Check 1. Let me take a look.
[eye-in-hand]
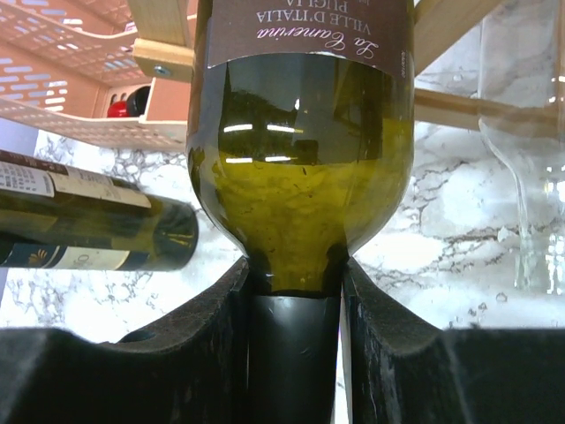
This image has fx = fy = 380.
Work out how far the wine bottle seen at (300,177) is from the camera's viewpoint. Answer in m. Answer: I'd say 0.098 meters.
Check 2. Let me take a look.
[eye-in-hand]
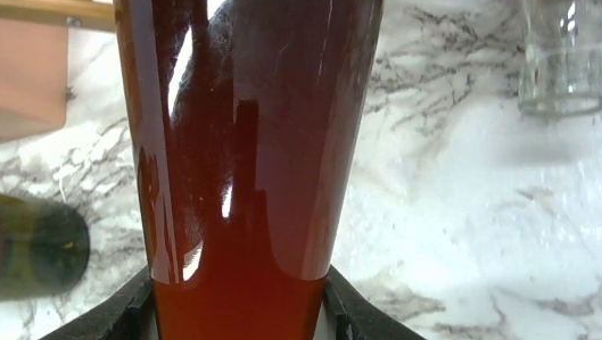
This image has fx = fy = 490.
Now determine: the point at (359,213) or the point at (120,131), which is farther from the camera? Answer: The point at (120,131), by depth.
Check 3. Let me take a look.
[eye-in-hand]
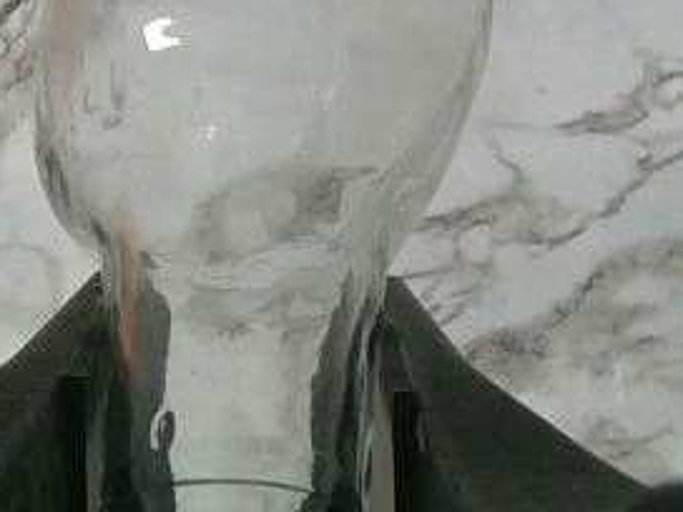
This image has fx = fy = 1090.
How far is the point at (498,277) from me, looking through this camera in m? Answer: About 0.291 meters from the camera.
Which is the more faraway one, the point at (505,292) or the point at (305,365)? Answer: the point at (505,292)
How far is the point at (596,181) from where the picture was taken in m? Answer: Estimated at 0.276 meters.
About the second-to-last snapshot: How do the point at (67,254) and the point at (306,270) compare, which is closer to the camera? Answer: The point at (306,270), I think.
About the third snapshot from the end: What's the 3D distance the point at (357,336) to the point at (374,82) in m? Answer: 0.065 meters or so.
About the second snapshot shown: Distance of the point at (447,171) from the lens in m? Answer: It's about 0.250 meters away.
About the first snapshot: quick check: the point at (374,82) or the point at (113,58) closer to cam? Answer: Pretty sure it's the point at (374,82).
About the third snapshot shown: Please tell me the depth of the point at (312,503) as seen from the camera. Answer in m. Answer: About 0.114 meters from the camera.
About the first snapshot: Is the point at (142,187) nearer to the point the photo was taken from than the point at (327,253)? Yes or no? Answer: No
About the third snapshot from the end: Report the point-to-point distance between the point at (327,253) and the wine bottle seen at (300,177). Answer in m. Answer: I get 0.024 meters.
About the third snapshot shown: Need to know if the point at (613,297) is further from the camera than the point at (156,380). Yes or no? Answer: Yes
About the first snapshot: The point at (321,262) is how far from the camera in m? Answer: 0.108 meters from the camera.
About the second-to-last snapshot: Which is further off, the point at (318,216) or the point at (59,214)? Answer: I think the point at (59,214).
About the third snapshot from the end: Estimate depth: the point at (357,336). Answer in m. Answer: I'd say 0.090 meters.
